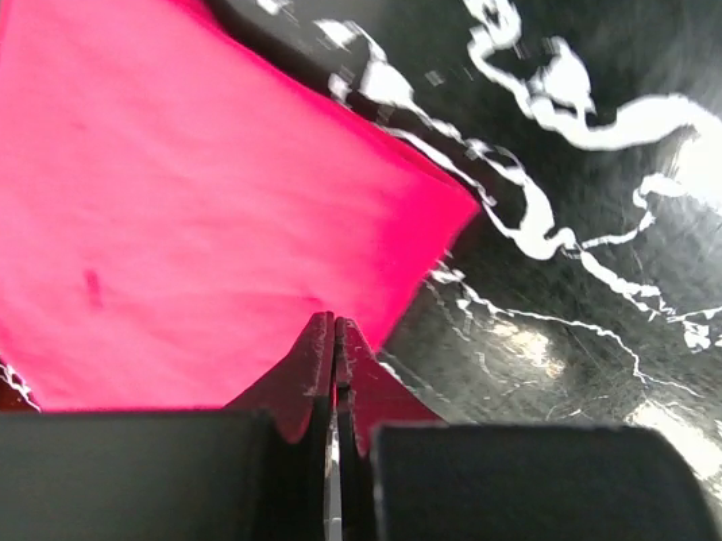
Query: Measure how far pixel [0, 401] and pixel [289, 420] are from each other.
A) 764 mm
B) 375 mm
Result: B
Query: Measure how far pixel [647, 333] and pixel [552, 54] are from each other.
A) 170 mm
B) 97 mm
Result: B
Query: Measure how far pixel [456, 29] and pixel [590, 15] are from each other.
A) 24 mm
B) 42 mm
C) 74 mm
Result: B
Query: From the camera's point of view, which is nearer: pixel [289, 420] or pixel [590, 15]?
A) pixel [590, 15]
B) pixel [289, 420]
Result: B
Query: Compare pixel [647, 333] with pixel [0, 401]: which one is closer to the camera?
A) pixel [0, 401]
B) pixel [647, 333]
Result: B
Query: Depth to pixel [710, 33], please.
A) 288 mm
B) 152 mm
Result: B
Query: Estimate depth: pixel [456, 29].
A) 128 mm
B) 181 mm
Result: B
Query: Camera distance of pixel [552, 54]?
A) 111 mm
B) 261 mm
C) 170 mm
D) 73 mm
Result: C
